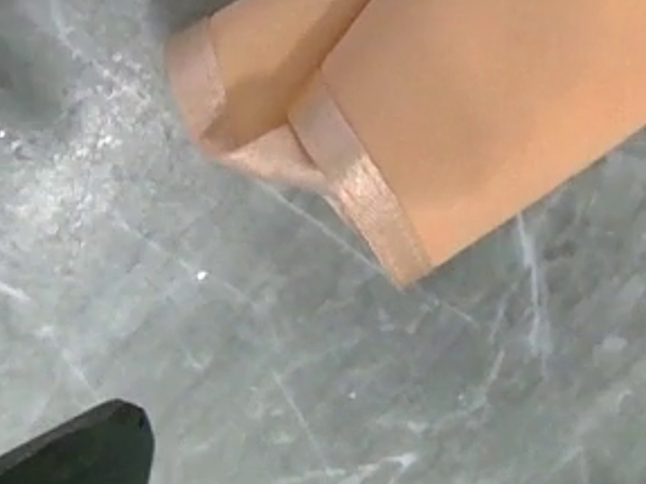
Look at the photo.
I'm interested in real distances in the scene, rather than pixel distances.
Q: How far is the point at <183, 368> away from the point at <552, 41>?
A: Around 10.7 cm.
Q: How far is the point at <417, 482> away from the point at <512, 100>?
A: Around 13.0 cm.
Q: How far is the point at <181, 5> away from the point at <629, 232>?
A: Around 12.3 cm.
